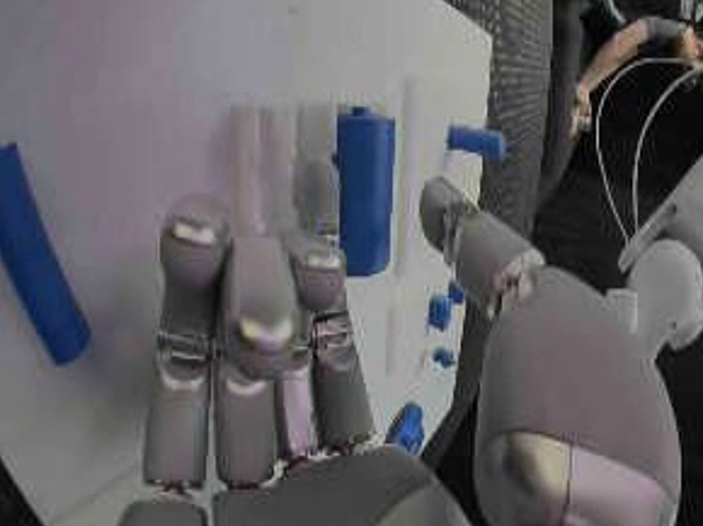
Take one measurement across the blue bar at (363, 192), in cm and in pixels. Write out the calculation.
Physical size ≈ 2.4 cm
Edges: (340, 192), (393, 192)
Apparent size = 393 − 340 = 53 px
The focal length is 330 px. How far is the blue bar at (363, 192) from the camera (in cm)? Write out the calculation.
Depth = focal length × physical size / apparent size = 330 × 2.4 / 53 = 14.9 cm
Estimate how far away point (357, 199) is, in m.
0.138
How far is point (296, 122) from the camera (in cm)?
13.0
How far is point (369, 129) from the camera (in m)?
0.128
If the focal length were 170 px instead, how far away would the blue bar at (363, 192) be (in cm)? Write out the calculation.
Depth = focal length × physical size / apparent size = 170 × 2.4 / 53 = 7.7 cm
